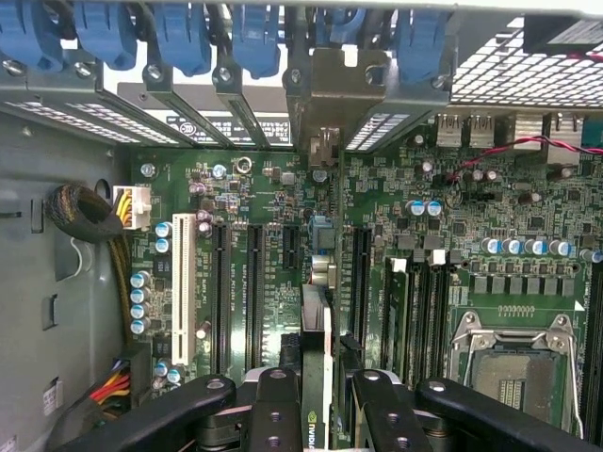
Depth reading at the spot at pixel 347,276 (centimeters)? Round it. Answer: 22
How much depth separates the spot at pixel 462,401 from the spot at pixel 41,396 (centimeters)? Round it. Answer: 7
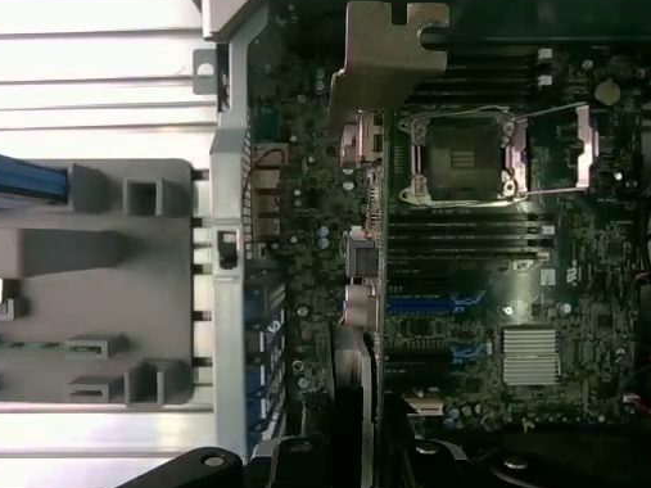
Depth reading at the spot at pixel 518,165 (centimeters)? Round it. Answer: 39
How much depth separates the spot at pixel 8,243 from the spot at pixel 600,397 (centimeters)? Round it. Answer: 11
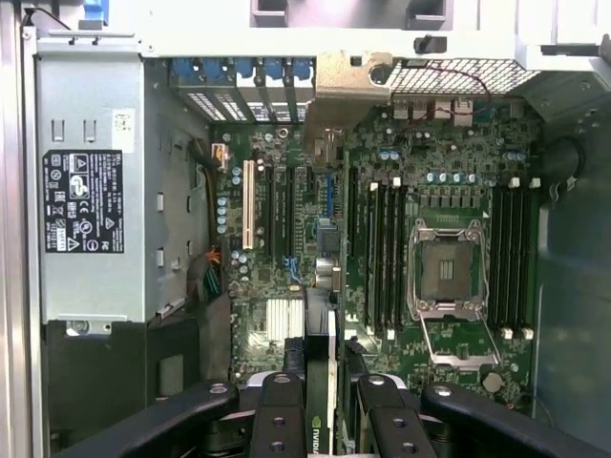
Depth reading at the spot at pixel 517,220 (centimeters)? Round it. Answer: 37
How much depth separates the spot at pixel 535,442 from the spot at pixel 41,49 (centimeters)? Round it. Answer: 15
